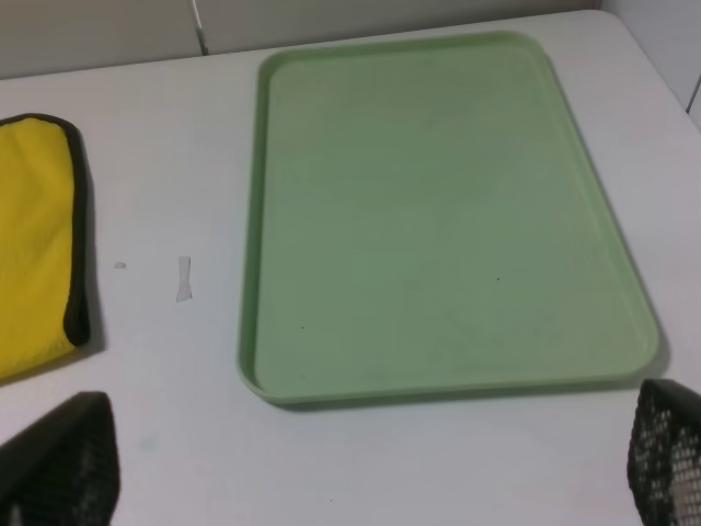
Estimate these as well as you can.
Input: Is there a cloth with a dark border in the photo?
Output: Yes, there is.
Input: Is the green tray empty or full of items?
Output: The green tray is empty.
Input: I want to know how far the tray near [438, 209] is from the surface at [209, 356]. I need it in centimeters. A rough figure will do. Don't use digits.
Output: Twenty-one centimetres.
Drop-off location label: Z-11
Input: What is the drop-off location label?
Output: The drop-off location label is Z-11.
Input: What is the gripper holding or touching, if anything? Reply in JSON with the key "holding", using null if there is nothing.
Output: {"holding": null}
